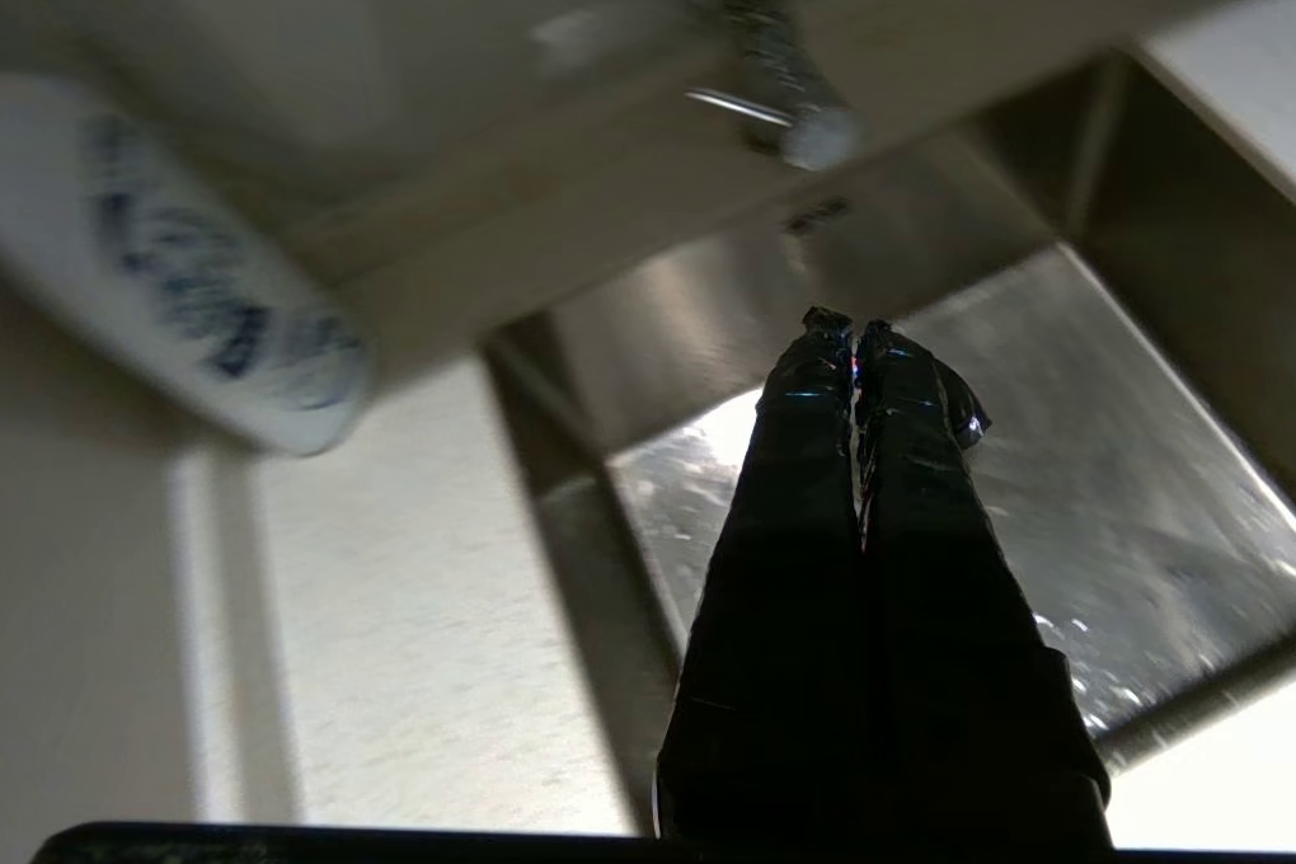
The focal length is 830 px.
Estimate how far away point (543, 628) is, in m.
0.442
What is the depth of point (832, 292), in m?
0.669
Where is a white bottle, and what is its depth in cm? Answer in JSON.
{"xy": [179, 280], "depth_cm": 40.2}
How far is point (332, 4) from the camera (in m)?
0.471
